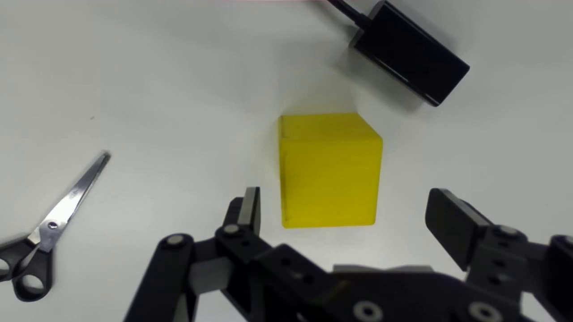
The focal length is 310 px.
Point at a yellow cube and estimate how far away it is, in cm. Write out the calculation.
Position in the image: (329, 142)
Edge pixels: (280, 171), (379, 168)
Size in pixels = √((379 − 280)² + (171 − 168)²) = 99 px
Real size ≈ 4.9 cm
Distance = focal length × real size ÷ size in pixels = 310 × 4.9 ÷ 99 = 15.3 cm
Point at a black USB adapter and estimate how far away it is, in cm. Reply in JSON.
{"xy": [391, 40], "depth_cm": 16.2}
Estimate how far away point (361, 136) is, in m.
0.15
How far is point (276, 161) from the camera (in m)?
0.20
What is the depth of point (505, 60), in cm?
18.0
